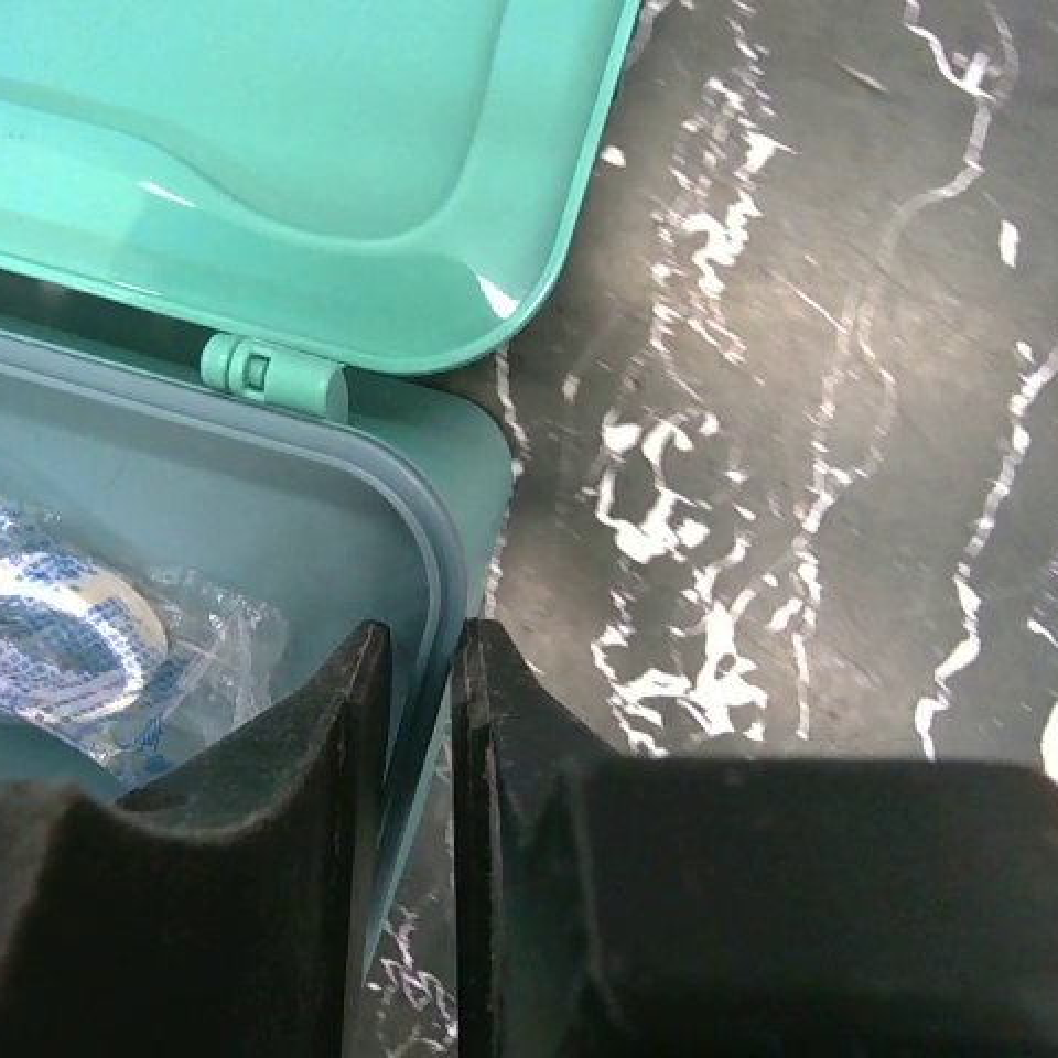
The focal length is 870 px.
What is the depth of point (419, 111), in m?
0.149
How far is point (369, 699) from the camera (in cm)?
10.9
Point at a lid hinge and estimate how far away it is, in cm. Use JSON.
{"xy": [263, 373], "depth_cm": 12.6}
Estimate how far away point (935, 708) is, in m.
0.248
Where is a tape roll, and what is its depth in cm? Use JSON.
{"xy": [42, 638], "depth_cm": 14.9}
